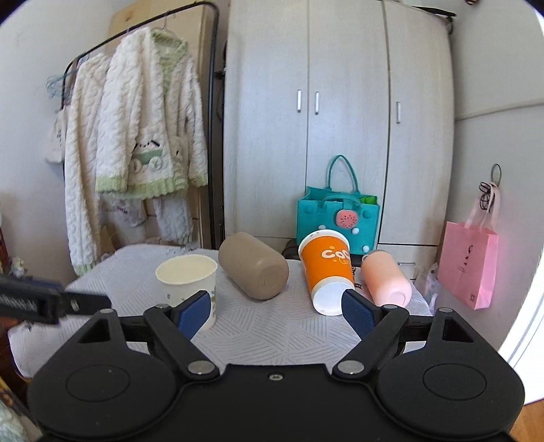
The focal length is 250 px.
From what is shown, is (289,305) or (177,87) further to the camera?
(177,87)

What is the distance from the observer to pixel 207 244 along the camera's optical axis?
1.34 m

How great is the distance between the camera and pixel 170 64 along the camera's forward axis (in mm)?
721

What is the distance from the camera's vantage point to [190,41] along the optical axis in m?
0.91

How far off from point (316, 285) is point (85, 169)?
3.137 feet

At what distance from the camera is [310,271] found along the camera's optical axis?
361mm

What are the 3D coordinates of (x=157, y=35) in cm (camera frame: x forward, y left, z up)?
(61.5, 41.6, 72.4)

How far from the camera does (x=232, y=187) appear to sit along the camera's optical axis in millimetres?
1053

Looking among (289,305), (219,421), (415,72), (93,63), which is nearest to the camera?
(219,421)

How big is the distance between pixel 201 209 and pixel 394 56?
3.867 feet

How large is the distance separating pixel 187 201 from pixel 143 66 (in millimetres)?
639

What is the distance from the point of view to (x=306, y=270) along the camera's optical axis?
376mm

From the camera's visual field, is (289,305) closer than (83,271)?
Yes

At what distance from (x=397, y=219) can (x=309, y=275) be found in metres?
0.85

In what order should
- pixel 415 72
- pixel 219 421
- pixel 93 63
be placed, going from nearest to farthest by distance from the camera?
1. pixel 219 421
2. pixel 93 63
3. pixel 415 72

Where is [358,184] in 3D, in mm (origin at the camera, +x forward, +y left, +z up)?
(1001, -350, 223)

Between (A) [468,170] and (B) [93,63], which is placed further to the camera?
(A) [468,170]

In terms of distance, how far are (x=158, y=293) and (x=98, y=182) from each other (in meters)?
0.52

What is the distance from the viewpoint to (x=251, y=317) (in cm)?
32.4

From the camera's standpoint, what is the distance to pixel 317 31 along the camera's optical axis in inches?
31.14

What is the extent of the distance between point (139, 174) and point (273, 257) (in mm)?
631

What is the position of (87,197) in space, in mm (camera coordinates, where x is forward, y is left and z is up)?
(788, 731, 158)

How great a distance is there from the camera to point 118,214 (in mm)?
1256
